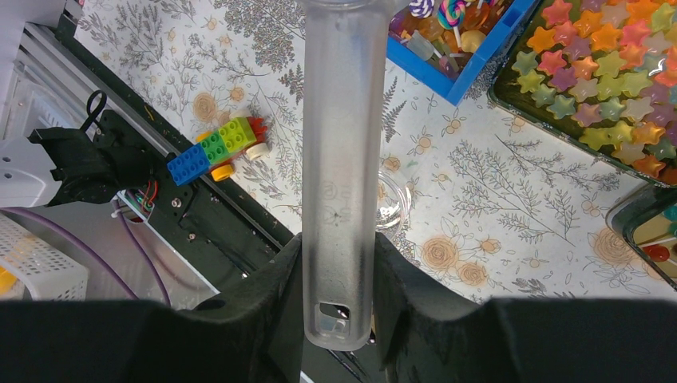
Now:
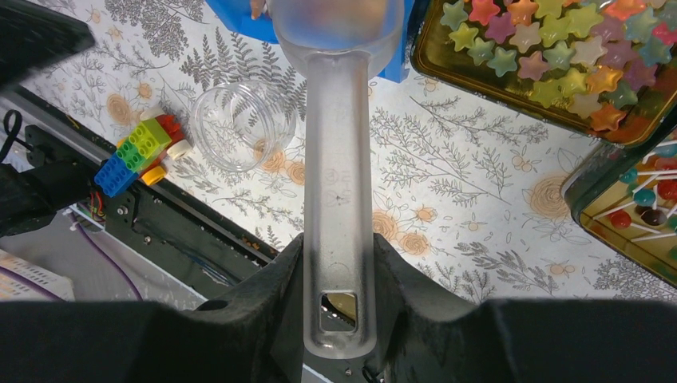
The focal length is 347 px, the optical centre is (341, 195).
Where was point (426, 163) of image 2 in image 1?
[499, 196]
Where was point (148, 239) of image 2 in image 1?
[193, 237]
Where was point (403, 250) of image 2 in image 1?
[460, 279]
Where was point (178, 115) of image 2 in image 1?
[264, 120]
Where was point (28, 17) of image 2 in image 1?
moved
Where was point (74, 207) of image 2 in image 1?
[122, 194]
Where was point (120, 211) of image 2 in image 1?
[174, 203]
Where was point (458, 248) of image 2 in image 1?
[516, 283]
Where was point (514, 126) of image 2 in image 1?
[588, 173]
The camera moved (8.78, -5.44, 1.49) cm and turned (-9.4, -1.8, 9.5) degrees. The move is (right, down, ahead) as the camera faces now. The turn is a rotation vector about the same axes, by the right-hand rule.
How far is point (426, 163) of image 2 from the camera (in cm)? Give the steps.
In image 1: (499, 196)
Lens distortion: small
Without the rotation = (499, 196) rotated by (9.4, 1.8, -9.5) degrees = (509, 110)
Shift in x = 509 - 426 = 83 px
Pixels from centre = 509 - 341 = 168 px
Depth = (focal length * move right - pixels from centre * move ahead) / shift = (347 * 8.78 - 168 * 1.49) / 83 = (3046.66 - 250.32) / 83 = 2796.34 / 83 = 33.7 cm
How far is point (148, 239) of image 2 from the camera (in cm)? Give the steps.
In image 1: (193, 237)
Lens distortion: small
Without the rotation = (193, 237) rotated by (9.4, 1.8, -9.5) degrees = (211, 202)
Shift in x = 211 - 148 = 63 px
Pixels from centre = 211 - 341 = -130 px
Depth = (focal length * move right - pixels from centre * move ahead) / shift = (347 * 8.78 - (-130) * 1.49) / 63 = (3046.66 - (-193.7)) / 63 = 3240.36 / 63 = 51.4 cm
